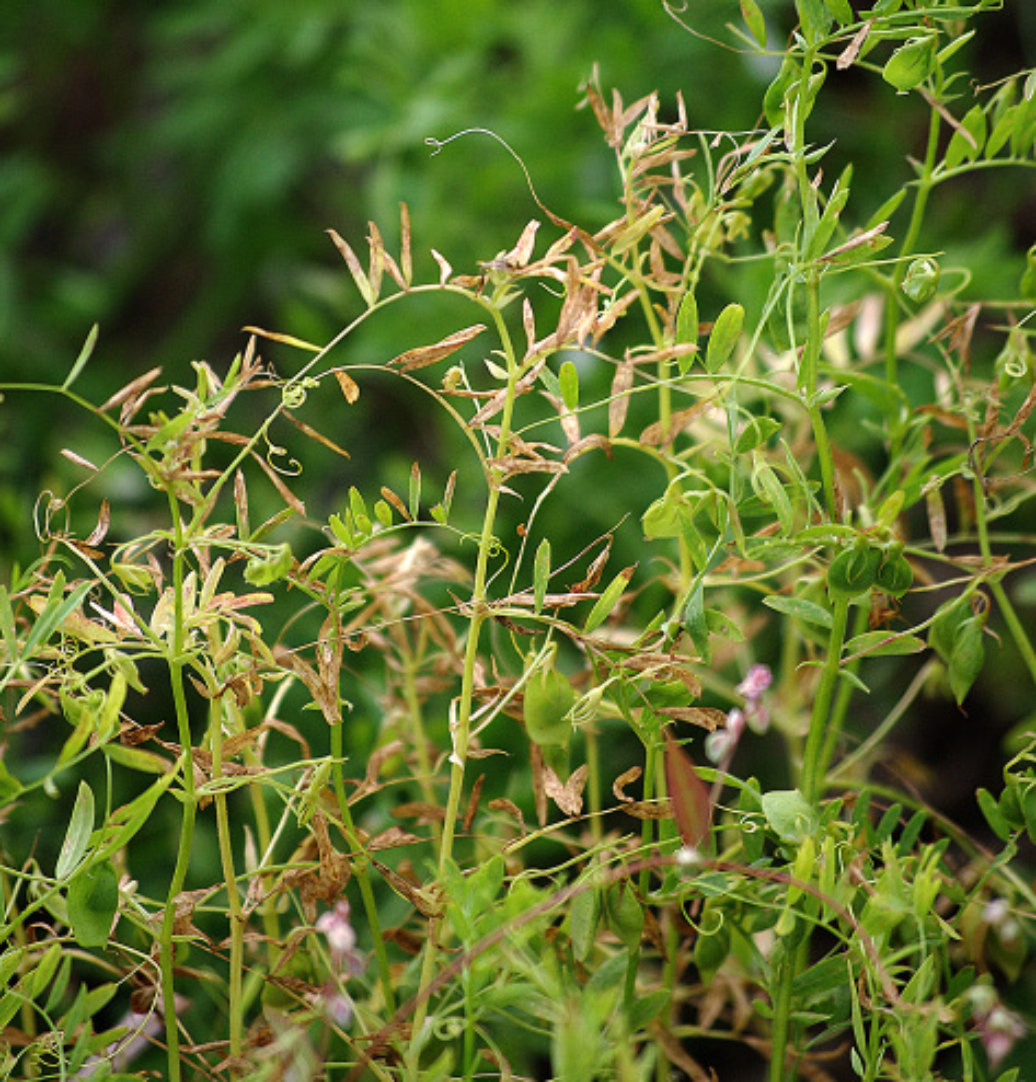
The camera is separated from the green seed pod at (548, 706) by 0.33 m.
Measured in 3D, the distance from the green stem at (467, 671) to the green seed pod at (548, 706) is 0.02 m.
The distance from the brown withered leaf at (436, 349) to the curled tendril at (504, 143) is 0.04 m.
